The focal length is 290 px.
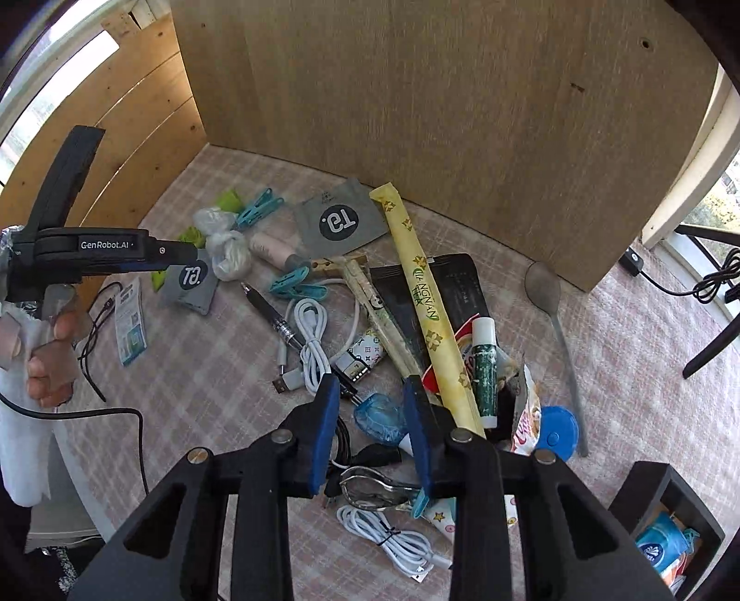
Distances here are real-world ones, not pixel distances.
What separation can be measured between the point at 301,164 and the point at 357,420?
10.50 inches

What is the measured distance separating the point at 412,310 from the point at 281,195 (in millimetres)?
188

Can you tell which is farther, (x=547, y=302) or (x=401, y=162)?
(x=401, y=162)

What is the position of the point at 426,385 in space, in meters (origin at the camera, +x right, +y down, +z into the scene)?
(0.032, 0.046, 0.161)

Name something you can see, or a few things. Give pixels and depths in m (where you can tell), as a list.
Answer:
- tray (666, 490)
- blue bottle (382, 416): 0.170 m

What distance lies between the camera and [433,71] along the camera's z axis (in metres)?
0.132

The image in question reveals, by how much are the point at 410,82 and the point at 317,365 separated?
0.670 ft

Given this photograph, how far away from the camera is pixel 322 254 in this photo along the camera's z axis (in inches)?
9.27

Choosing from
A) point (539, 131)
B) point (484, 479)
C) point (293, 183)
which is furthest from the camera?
point (293, 183)

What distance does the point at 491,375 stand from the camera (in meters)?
0.150

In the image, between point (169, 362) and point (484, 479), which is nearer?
point (484, 479)

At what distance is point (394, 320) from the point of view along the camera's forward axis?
185 millimetres

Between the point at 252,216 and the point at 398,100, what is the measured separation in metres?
0.178

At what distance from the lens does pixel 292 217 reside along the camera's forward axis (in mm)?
258

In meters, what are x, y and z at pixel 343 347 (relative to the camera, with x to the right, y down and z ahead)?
(-0.018, 0.027, 0.192)

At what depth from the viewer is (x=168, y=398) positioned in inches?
8.38

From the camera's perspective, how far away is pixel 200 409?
0.674 ft

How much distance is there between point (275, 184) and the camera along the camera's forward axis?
0.280 m
